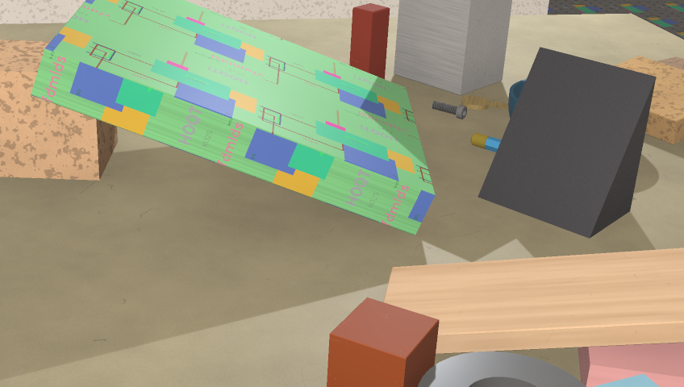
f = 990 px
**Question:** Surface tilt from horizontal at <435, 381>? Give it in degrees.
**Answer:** 0°

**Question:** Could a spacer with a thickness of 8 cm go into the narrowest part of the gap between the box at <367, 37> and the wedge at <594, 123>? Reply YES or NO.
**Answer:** YES

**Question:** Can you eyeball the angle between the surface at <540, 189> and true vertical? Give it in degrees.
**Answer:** 31°

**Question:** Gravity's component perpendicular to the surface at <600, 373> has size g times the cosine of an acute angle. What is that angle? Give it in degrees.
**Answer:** 90°

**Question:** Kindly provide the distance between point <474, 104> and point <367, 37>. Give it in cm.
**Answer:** 9 cm

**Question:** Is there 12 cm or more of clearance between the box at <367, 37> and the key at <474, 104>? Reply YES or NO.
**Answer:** NO

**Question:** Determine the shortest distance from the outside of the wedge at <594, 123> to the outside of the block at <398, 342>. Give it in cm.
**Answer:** 16 cm

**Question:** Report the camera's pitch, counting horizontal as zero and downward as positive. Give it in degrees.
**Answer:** 25°

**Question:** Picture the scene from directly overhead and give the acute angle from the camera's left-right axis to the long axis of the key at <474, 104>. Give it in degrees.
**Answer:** 13°

